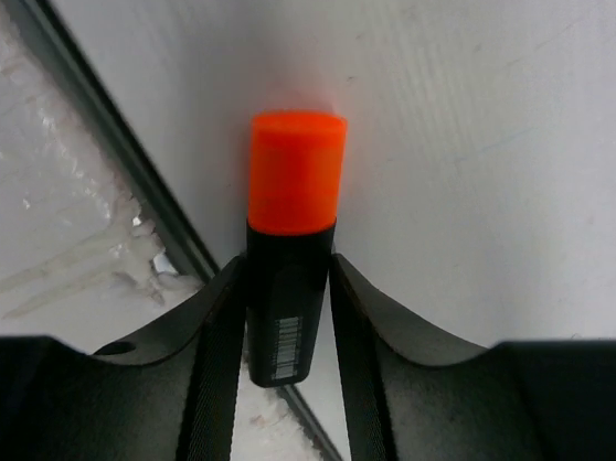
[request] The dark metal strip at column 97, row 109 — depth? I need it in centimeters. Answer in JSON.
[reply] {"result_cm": 11.9}
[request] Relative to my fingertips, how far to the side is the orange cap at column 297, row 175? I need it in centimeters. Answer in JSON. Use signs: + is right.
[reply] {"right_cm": 0.3}
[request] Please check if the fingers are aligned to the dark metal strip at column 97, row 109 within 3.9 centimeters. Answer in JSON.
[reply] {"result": false}
